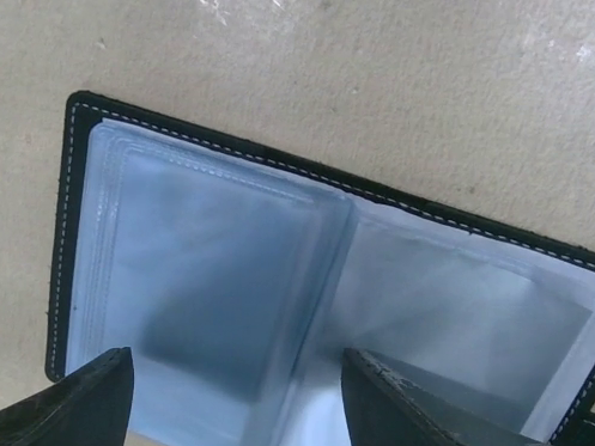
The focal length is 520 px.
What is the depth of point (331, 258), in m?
0.134
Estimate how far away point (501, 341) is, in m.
0.130
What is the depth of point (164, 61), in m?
0.138
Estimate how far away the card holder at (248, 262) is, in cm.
14.8
